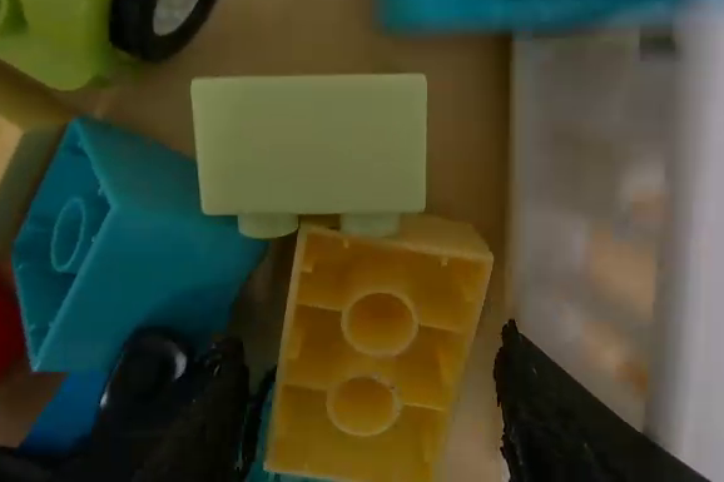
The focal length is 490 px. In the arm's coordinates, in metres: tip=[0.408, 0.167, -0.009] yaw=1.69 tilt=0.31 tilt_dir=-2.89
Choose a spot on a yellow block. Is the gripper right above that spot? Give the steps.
Yellow block: pixel (371, 351)
Spot straight below the gripper: (365, 363)
Gap right in the picture ~ 0.002 m
Gap up in the picture ~ 0.009 m
Picture right, in the arm's axes = (cos(yaw), sin(yaw)) = (cos(1.69), sin(1.69)) = (-0.119, 0.993)
Picture up, in the arm's axes = (-sin(yaw), cos(yaw)) = (-0.993, -0.119)
Move = gap right * picture right + gap up * picture up = 0.002 * (-0.119, 0.993) + 0.009 * (-0.993, -0.119) = (-0.009, 0.001) m
New position = tip + move = (0.408, 0.167) + (-0.009, 0.001) = (0.399, 0.168) m
Distance to move = sqrt((-0.009)**2 + 0.001**2) = 0.009 m
Lined up (within 0.02 m)? 0.009 < 0.02, so yes
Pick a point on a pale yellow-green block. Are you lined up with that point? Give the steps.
Pale yellow-green block: pixel (310, 145)
Spot straight below the gripper: (365, 363)
Gap right in the picture ~ -0.006 m
Gap up in the picture ~ 0.044 m
Picture right, in the arm's axes = (cos(yaw), sin(yaw)) = (cos(1.69), sin(1.69)) = (-0.119, 0.993)
Picture up, in the arm's axes = (-sin(yaw), cos(yaw)) = (-0.993, -0.119)
Move = gap right * picture right + gap up * picture up = -0.006 * (-0.119, 0.993) + 0.044 * (-0.993, -0.119) = (-0.043, -0.011) m
New position = tip + move = (0.408, 0.167) + (-0.043, -0.011) = (0.365, 0.156) m
Distance to move = sqrt((-0.043)**2 + (-0.011)**2) = 0.044 m
Lined up (within 0.02 m)? 0.044 >= 0.02, so no
